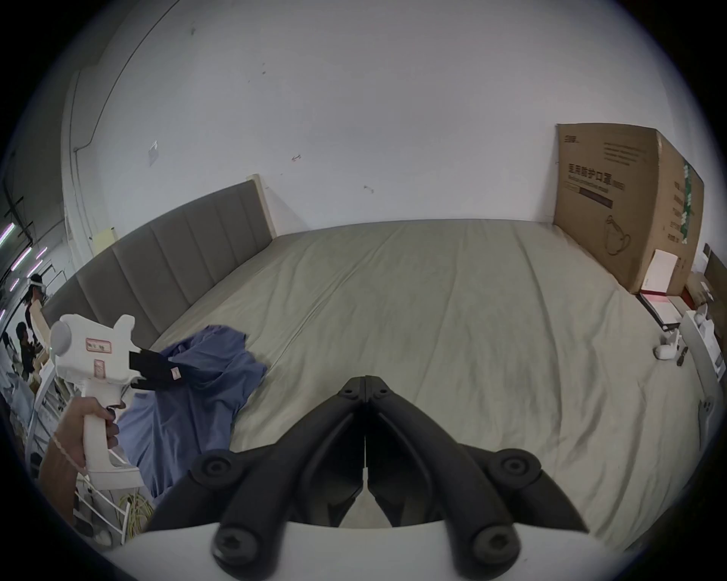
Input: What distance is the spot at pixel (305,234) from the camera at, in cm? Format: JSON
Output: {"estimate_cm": 101.6}
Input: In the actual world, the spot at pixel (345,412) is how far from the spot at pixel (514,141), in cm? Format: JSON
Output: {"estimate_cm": 107.5}
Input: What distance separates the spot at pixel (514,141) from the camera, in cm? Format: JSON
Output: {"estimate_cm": 61.1}
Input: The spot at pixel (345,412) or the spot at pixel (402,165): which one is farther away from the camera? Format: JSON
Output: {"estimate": "spot at pixel (402,165)"}
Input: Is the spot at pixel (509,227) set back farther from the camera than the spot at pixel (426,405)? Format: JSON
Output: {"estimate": true}
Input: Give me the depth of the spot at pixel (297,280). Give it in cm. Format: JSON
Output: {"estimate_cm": 61.6}
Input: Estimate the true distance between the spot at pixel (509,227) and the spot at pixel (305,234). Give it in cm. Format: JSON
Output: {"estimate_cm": 92.6}
